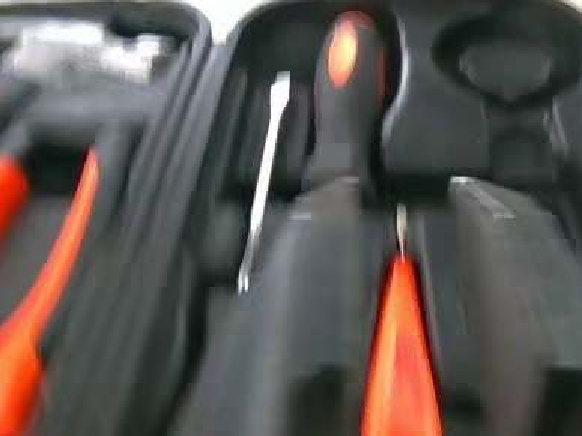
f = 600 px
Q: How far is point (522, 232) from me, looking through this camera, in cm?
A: ~7.3 cm
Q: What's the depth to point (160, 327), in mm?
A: ~158 mm
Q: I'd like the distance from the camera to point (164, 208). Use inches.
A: ~7.1 in
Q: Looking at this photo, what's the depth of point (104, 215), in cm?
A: ~18.3 cm
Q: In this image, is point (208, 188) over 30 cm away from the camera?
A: no
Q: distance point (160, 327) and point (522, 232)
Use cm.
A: ~10.8 cm
